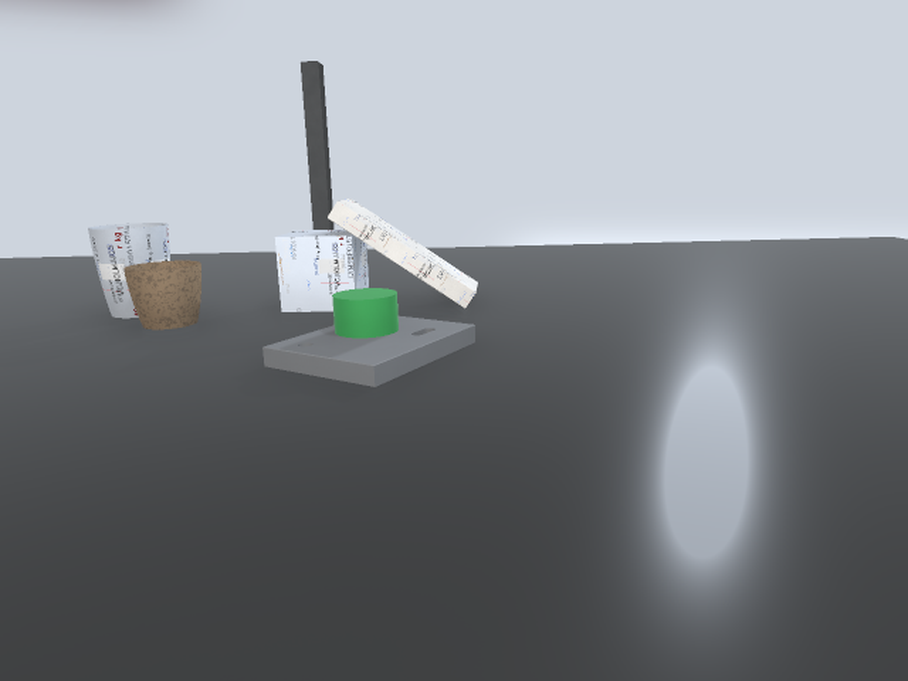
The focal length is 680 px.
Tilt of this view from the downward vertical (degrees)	76
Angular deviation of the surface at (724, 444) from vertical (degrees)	90
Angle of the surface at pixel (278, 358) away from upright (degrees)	1
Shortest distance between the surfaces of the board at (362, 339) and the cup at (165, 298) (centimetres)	12.7
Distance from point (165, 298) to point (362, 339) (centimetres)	17.3
